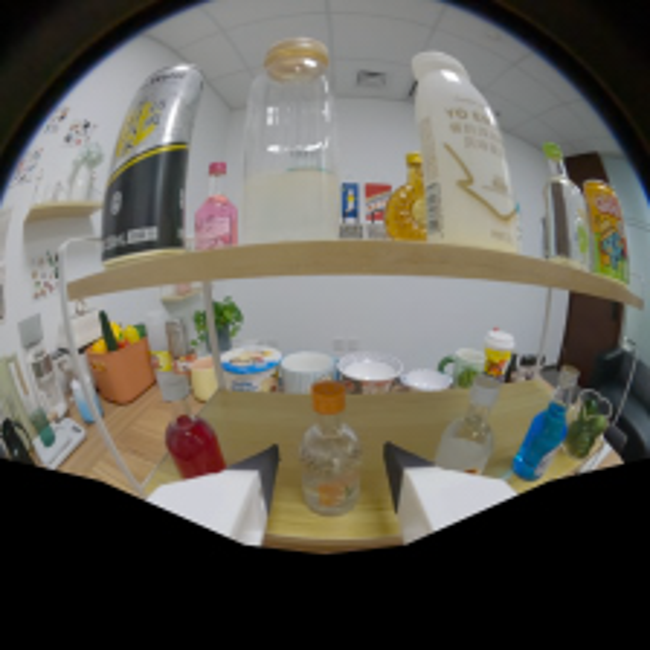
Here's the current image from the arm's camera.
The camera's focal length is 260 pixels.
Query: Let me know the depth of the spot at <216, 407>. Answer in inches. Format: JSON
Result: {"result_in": 10.8}
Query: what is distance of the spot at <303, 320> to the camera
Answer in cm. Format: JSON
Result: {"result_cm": 200.5}
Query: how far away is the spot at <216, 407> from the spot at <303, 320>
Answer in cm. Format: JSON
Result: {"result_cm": 173.8}
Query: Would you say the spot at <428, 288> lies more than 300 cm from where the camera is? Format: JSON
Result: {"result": false}
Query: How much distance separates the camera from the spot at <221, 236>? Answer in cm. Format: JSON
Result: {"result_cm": 19.9}
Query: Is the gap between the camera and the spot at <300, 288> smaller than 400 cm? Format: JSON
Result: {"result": true}
